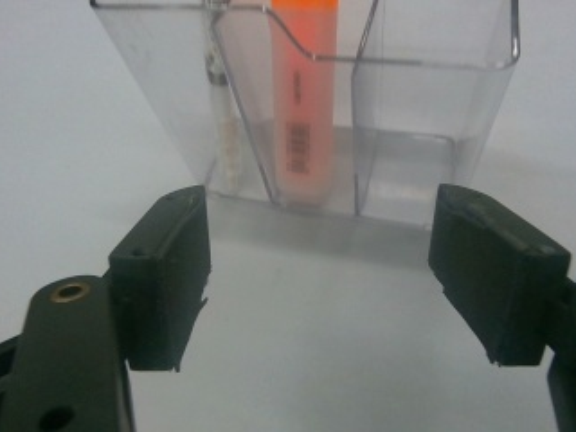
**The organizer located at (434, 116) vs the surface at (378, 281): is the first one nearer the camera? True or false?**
True.

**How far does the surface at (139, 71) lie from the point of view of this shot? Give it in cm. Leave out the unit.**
13.8

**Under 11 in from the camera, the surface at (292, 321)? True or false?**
True.

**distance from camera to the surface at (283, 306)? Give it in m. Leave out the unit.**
0.165

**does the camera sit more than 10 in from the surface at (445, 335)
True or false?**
False.

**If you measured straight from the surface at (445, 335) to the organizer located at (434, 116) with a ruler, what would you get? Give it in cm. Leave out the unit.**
8.4

